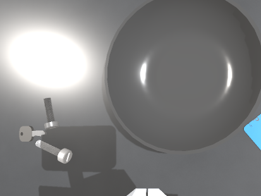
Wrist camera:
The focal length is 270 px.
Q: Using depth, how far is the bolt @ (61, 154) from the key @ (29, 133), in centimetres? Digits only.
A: 5.9
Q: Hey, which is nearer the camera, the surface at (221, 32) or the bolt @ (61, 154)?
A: surface at (221, 32)
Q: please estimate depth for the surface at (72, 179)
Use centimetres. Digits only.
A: 30.8
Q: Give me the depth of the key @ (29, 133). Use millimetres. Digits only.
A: 333
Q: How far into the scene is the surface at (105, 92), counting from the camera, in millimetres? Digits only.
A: 298
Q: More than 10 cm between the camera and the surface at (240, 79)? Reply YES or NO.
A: YES
